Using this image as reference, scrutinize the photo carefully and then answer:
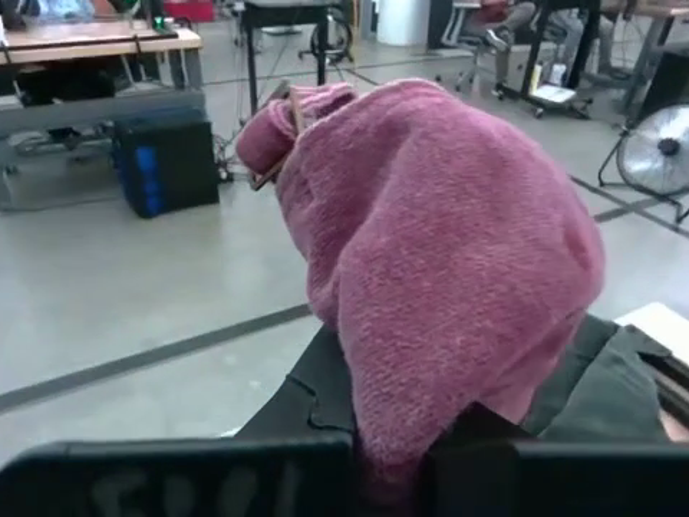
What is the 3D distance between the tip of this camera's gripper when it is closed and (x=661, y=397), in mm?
624

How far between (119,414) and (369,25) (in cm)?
557.7

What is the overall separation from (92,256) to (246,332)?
0.956 m

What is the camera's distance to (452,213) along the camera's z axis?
82 millimetres

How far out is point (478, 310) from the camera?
7.7cm

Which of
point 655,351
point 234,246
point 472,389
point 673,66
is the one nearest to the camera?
point 472,389

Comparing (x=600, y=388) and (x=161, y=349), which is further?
(x=161, y=349)

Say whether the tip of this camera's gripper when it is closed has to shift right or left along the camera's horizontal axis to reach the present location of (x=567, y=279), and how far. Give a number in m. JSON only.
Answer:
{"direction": "right", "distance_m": 0.036}

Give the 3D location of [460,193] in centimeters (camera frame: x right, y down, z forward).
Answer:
(2.0, -1.2, 8.3)

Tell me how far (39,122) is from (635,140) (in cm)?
340.7

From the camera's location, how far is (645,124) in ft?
9.327

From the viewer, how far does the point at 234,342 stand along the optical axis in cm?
177.9

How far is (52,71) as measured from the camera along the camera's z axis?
2513 mm

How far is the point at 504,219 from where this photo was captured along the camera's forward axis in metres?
0.084

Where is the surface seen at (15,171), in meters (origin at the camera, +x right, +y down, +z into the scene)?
(-2.135, -0.564, 2.866)

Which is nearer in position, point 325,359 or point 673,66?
point 325,359

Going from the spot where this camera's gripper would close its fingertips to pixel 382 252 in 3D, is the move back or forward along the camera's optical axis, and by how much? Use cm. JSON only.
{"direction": "back", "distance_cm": 2.9}

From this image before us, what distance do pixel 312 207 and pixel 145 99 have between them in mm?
2744

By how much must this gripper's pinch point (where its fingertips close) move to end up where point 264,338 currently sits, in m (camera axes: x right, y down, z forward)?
(-0.318, 0.292, 1.694)

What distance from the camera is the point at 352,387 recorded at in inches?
2.92

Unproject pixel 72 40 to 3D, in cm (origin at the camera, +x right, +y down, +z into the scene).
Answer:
(-133.2, -106.5, 218.6)

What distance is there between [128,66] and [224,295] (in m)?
1.608

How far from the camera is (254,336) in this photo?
5.932 ft

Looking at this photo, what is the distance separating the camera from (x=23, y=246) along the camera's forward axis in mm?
2219

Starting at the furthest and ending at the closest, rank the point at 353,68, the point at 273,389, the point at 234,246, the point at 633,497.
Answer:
the point at 353,68 → the point at 234,246 → the point at 273,389 → the point at 633,497

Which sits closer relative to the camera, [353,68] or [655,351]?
[655,351]

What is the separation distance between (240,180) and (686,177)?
2594 mm
